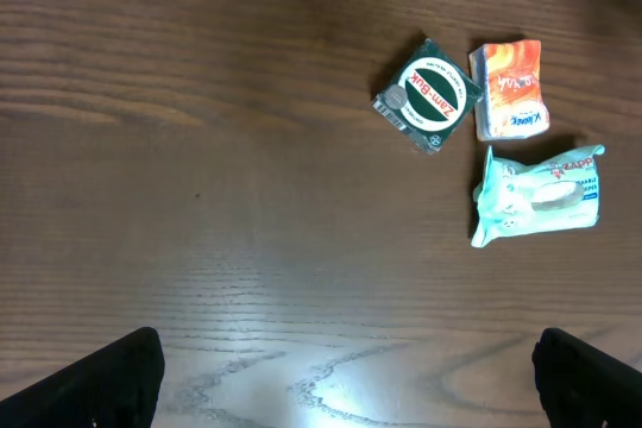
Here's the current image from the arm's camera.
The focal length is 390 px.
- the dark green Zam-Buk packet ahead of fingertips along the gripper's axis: 24 cm
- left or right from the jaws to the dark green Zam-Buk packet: right
